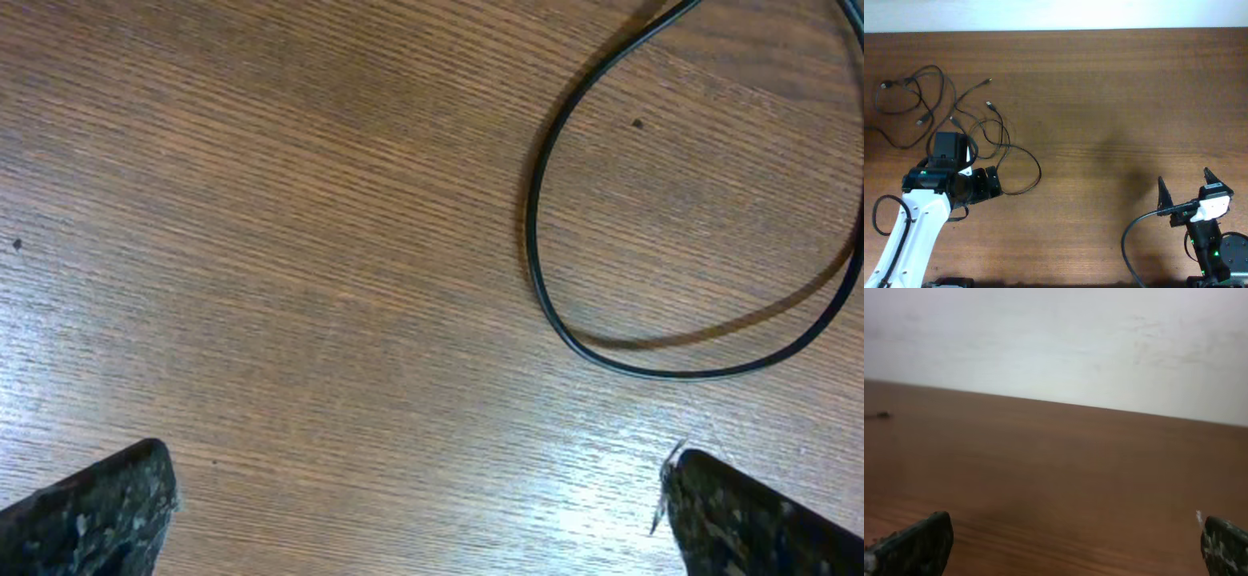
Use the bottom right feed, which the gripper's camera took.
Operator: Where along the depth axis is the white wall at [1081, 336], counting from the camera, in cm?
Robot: That's 56.1 centimeters.
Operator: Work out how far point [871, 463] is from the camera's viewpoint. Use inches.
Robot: Somewhere near 16.6 inches.
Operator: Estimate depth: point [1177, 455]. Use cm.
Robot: Roughly 44.9 centimeters.
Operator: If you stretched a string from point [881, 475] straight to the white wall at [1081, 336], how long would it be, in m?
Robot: 0.442 meters
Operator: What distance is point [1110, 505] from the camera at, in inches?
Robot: It's 13.4 inches away.
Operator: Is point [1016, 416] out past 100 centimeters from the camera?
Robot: nope
